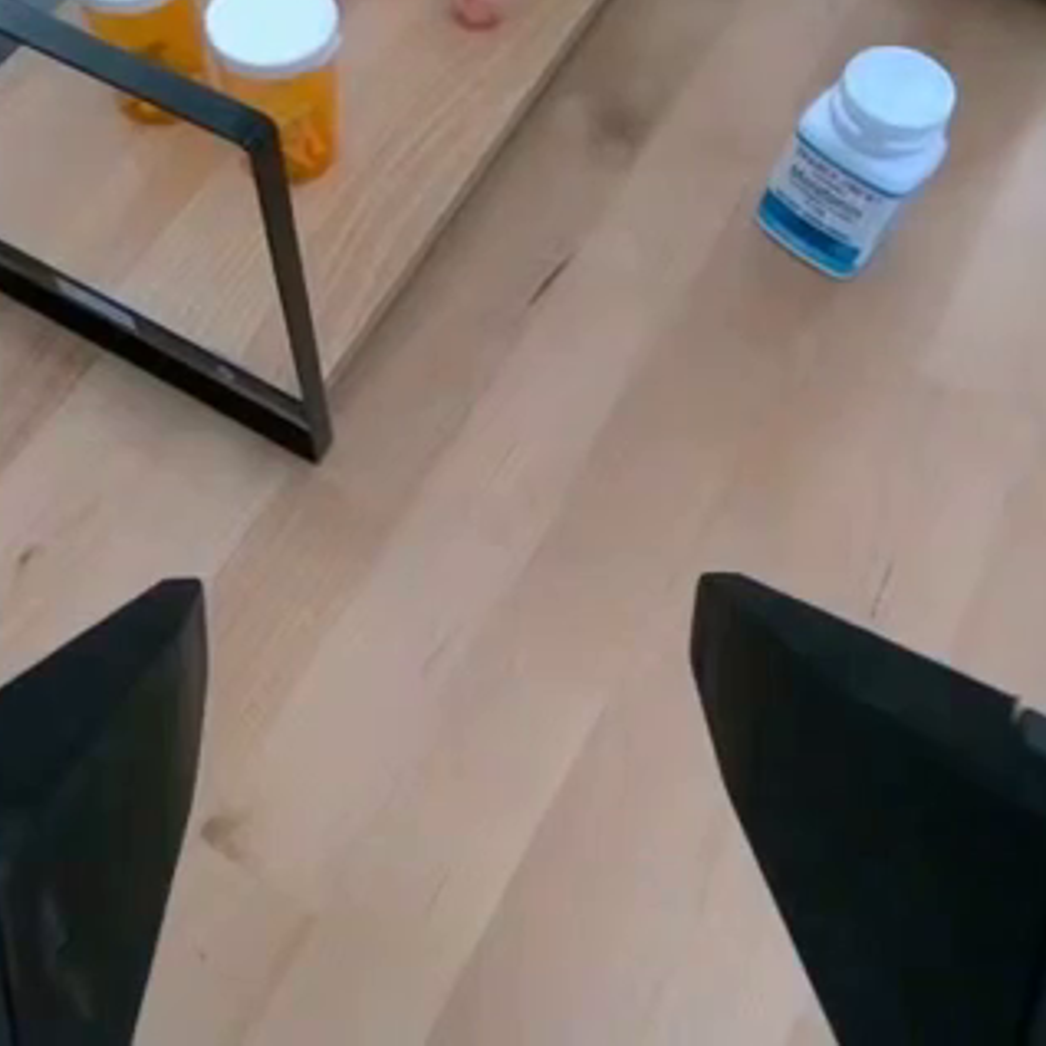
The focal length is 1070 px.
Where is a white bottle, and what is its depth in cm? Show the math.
Pixel: (856, 169)
Opposite edges: (792, 247), (931, 60)
Apparent span = √((931 - 792)² + (247 - 60)²) = 233 px
Physical span ≈ 8.6 cm
Depth = focal length · physical span / apparent span = 1070 · 8.6 / 233 = 39.5 cm
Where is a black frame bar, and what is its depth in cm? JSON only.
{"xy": [281, 416], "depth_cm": 40.4}
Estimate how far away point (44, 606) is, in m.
0.390
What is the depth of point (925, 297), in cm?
43.9
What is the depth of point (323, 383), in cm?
37.7
